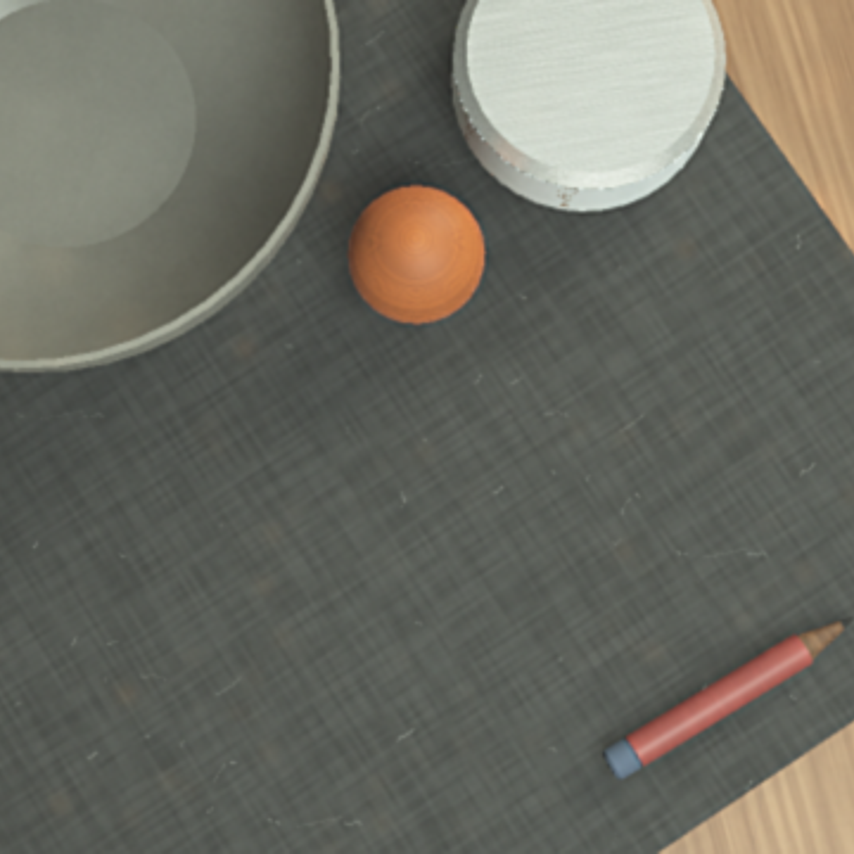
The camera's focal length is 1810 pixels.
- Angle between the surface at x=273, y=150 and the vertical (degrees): 51
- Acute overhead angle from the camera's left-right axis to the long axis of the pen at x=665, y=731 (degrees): 31
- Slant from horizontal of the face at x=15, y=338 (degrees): 46
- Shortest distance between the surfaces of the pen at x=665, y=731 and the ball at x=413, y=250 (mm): 141
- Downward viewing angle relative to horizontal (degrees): 82
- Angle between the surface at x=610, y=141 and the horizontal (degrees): 0
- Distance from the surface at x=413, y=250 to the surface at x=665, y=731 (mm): 167
